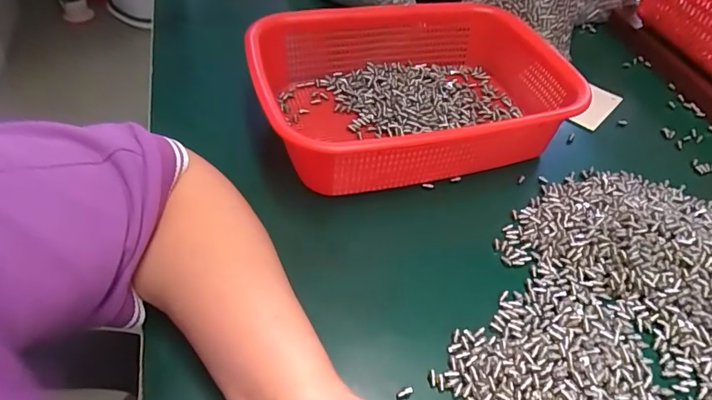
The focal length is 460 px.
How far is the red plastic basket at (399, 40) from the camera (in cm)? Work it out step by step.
Edge pixels: (262, 111), (574, 67)
Real span ≈ 30.5 cm
Apparent span = √((574 - 262)² + (111 - 67)²) = 315 px
Depth = focal length · real span / apparent span = 460 · 30.5 / 315 = 44.5 cm
